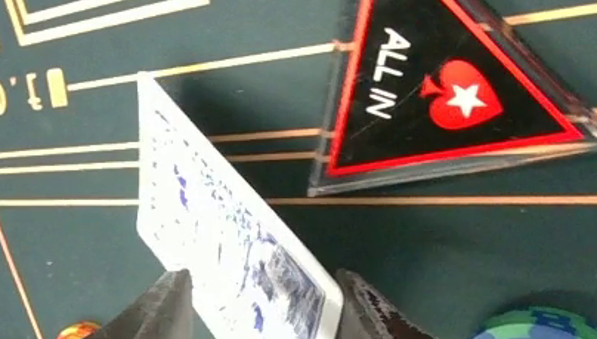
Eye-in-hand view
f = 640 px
**Question:** What's the depth of the point at [225, 319] in this frame? I need it in cm. Leave out the unit.
**Answer:** 16.6

**Question:** If you measured from the camera, would the point at [21, 329] or the point at [405, 175] be closer?
**Answer:** point at [405, 175]

**Question:** Which is farther away in this picture, the point at [160, 85] or the point at [92, 295]?
**Answer:** point at [92, 295]

